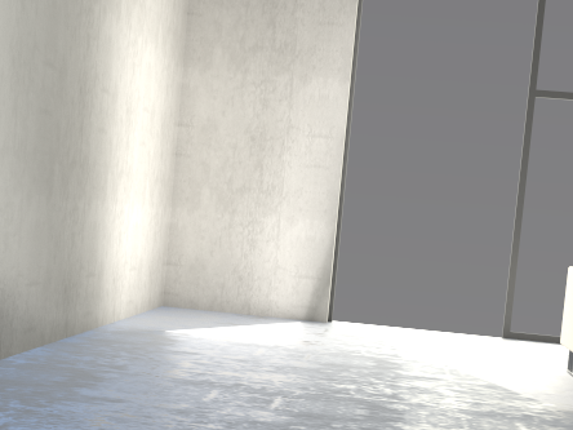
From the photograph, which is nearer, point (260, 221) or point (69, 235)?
point (69, 235)

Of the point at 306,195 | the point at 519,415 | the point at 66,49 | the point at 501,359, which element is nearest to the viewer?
the point at 519,415

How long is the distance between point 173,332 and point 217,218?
1779mm

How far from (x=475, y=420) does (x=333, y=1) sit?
440 centimetres

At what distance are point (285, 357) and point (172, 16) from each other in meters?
2.89

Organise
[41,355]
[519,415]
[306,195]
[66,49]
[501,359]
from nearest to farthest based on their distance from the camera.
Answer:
[519,415] → [41,355] → [66,49] → [501,359] → [306,195]

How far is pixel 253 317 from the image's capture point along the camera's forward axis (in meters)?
8.06

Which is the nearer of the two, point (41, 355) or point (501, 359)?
point (41, 355)

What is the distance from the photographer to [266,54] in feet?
26.9

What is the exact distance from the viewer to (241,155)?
8.21 meters

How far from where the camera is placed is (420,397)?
4912mm

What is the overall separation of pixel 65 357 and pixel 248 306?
315cm

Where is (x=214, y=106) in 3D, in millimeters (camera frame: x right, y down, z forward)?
(-513, -768, 8237)

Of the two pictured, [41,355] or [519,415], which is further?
[41,355]

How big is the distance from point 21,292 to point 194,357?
946 mm

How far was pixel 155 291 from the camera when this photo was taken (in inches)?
314

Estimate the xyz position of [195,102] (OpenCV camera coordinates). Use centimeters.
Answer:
(-65, -80, 825)

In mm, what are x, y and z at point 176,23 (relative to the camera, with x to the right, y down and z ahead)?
(-756, -1298, 7921)

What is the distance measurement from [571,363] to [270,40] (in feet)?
10.6

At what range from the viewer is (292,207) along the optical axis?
8.17m

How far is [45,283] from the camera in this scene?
541 centimetres

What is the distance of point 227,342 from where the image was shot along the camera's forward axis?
630 centimetres

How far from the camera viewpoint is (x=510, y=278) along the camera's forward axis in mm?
8186
